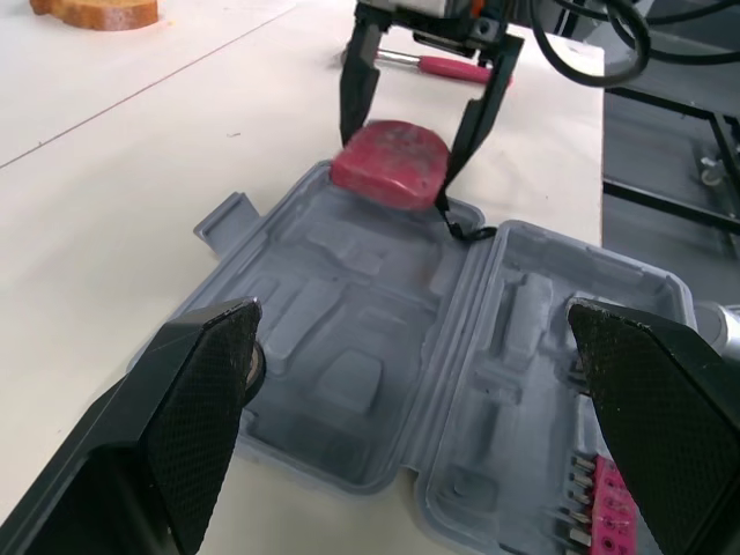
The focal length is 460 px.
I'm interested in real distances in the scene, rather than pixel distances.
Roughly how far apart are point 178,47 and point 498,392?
448 millimetres

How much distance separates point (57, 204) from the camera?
0.278 meters

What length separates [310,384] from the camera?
0.207 meters

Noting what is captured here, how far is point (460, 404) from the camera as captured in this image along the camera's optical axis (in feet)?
0.684

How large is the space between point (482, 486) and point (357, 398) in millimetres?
64

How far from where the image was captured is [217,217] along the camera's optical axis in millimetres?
241

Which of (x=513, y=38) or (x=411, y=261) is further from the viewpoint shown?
(x=411, y=261)

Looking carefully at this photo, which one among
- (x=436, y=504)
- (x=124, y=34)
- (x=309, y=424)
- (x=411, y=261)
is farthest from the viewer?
(x=124, y=34)

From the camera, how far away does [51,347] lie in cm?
21.1

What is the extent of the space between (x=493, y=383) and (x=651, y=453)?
15.0 centimetres

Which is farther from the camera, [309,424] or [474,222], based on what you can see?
[474,222]

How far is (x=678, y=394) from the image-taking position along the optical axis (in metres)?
0.067

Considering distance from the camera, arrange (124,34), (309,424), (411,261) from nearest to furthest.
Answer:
(309,424) → (411,261) → (124,34)

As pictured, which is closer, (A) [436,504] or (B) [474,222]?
(A) [436,504]

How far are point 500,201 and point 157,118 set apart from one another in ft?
0.900

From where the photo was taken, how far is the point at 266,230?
261 millimetres

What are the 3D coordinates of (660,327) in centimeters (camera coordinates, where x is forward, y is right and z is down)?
(7.7, 4.9, 0.9)

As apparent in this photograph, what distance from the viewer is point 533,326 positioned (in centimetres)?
24.3

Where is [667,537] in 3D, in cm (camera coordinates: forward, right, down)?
(6.8, 4.5, 4.0)

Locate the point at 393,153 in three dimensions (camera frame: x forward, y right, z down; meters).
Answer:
(0.251, 0.013, -0.067)

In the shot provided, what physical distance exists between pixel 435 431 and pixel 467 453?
0.018m

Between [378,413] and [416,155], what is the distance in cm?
13.8

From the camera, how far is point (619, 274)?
0.278 meters
